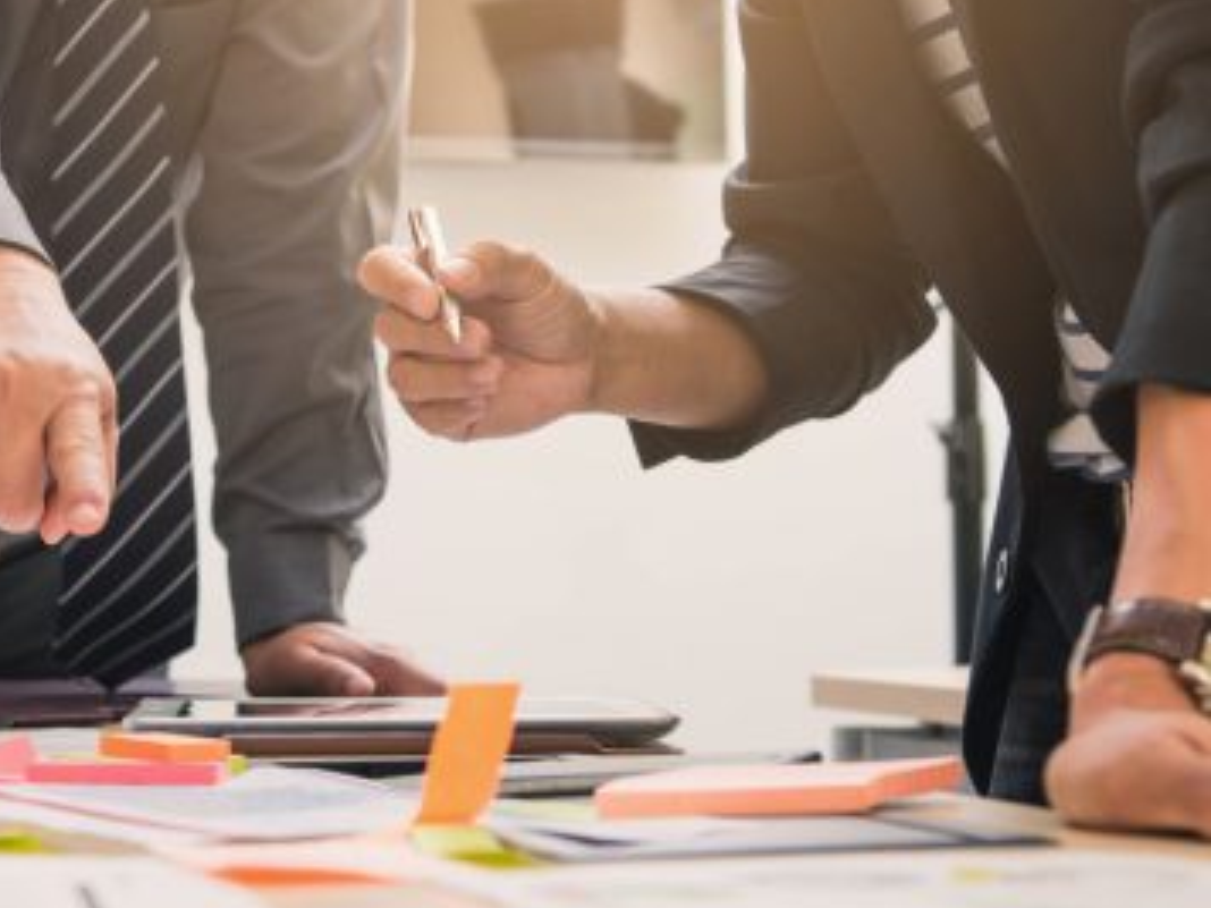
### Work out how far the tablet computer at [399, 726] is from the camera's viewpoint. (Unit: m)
about 1.445m

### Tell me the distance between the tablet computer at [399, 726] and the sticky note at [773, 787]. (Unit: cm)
about 26.6cm

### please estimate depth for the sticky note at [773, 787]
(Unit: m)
about 1.213m

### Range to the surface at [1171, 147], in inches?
about 52.5in

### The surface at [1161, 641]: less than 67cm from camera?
no

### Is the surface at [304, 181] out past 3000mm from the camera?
no

